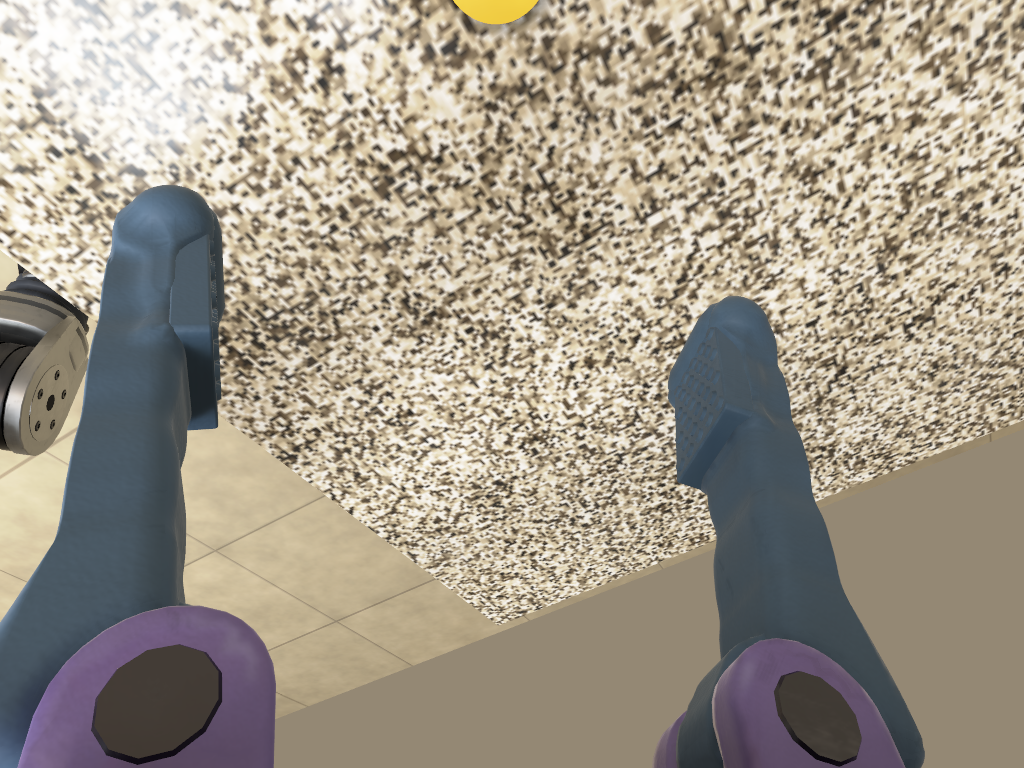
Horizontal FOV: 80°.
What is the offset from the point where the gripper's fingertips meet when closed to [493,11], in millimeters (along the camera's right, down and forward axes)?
(0, -162, 159)

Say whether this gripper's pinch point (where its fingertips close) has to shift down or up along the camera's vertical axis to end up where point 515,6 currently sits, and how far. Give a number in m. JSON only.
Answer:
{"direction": "up", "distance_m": 0.164}

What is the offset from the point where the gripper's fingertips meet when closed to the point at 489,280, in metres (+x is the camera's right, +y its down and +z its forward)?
(-0.006, -0.050, 0.265)

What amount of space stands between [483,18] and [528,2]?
0.075 feet

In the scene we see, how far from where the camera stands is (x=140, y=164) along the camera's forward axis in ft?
1.089

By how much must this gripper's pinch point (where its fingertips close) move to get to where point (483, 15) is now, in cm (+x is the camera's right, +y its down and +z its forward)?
(-0.5, -16.1, 16.0)

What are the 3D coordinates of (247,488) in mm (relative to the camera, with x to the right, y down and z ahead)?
(-809, 320, 1852)

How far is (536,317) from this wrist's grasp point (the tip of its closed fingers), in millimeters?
290

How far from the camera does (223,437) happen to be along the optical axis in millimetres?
1709

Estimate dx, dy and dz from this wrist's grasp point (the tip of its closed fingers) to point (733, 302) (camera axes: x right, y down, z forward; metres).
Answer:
(0.057, 0.001, -0.003)

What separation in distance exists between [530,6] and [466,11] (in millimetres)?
31

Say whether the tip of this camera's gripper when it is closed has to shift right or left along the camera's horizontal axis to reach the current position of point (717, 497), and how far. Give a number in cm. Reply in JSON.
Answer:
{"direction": "right", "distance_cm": 4.6}

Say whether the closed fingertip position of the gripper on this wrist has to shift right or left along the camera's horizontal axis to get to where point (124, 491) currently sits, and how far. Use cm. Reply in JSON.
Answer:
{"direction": "left", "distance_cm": 3.4}

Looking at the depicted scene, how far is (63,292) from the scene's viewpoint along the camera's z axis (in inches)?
14.81

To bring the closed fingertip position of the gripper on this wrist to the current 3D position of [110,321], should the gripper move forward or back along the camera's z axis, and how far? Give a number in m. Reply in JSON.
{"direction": "back", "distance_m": 0.046}

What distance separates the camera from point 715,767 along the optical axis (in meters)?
0.067

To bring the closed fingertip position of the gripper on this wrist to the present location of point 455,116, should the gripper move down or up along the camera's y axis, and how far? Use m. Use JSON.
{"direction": "up", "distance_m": 0.128}

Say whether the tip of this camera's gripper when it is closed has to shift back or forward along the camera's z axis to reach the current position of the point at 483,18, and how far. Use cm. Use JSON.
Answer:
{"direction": "forward", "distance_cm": 16.1}

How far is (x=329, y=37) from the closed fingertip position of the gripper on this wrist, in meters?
0.242
